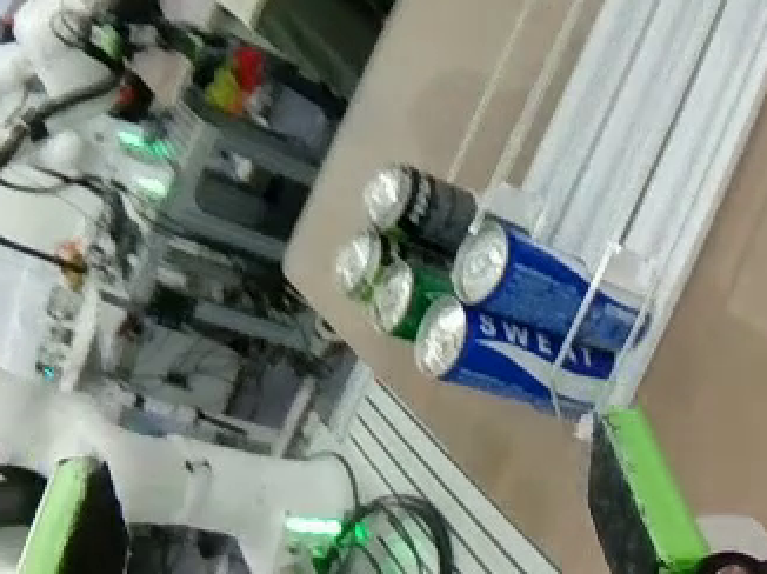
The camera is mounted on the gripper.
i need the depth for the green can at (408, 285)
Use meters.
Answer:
0.586
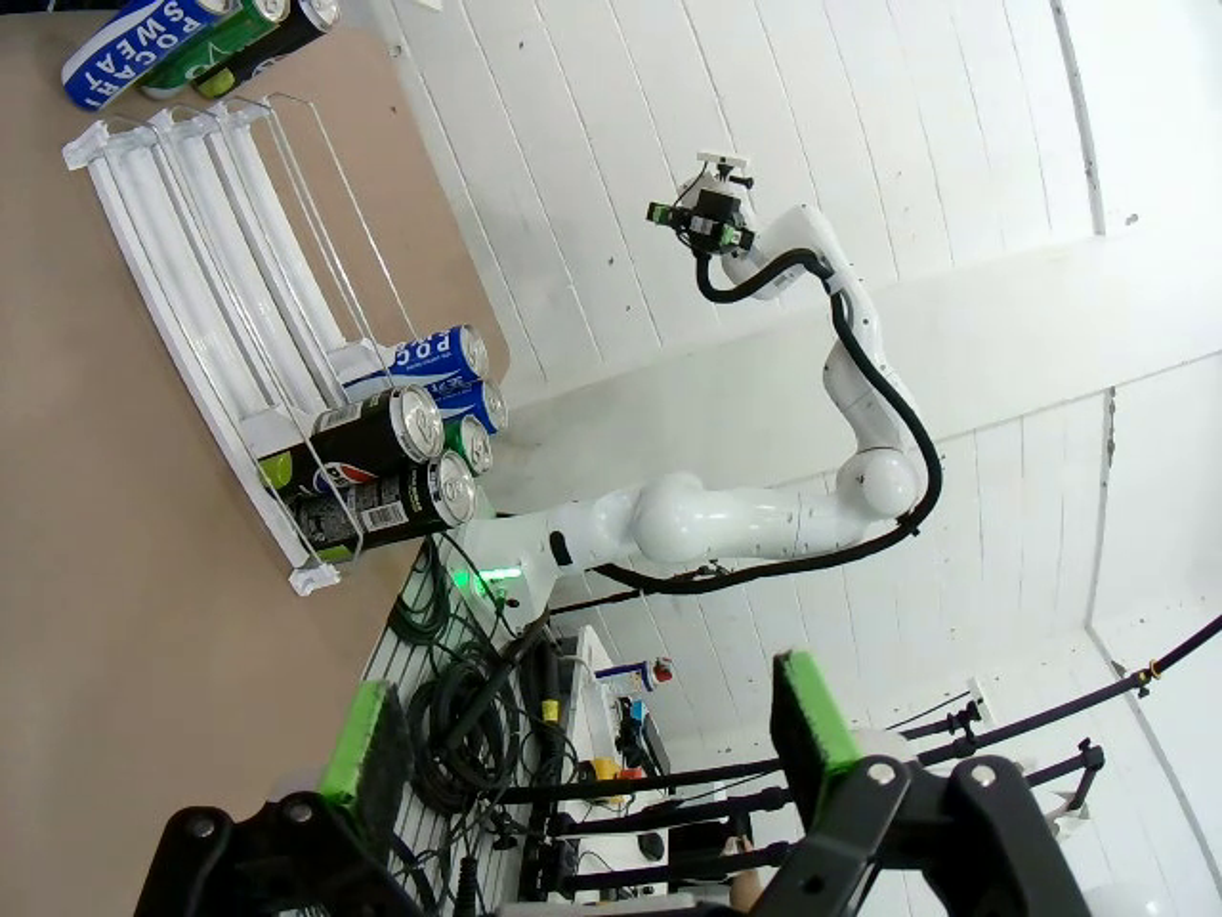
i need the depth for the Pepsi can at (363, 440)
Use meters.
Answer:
0.440
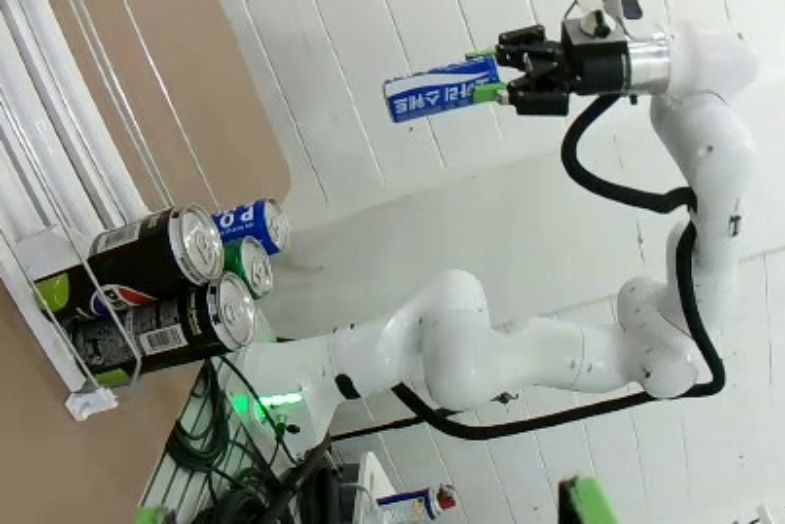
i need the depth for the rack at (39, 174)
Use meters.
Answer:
0.505
